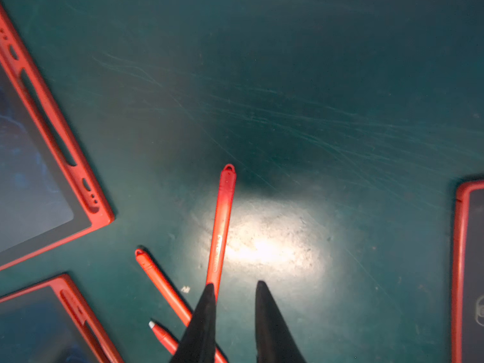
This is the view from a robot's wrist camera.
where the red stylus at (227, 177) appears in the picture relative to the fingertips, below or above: Above.
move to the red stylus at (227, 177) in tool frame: Left: 0.003 m, then up: 0.031 m, then forward: 0.050 m.
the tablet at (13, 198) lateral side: Left.
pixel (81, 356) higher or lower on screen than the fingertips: Lower.
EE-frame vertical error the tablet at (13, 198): Up: 0.006 m.
